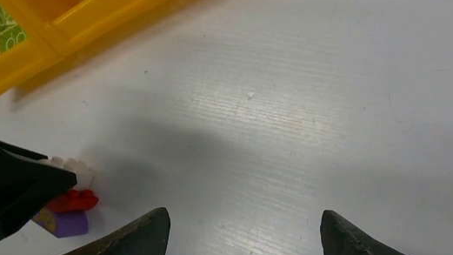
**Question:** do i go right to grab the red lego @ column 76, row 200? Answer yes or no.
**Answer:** No.

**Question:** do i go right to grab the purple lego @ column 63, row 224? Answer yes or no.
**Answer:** No.

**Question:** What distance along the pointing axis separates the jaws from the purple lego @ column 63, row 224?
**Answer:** The purple lego @ column 63, row 224 is 7.7 centimeters ahead.

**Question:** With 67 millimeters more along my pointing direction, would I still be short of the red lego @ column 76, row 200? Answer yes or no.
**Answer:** Yes.

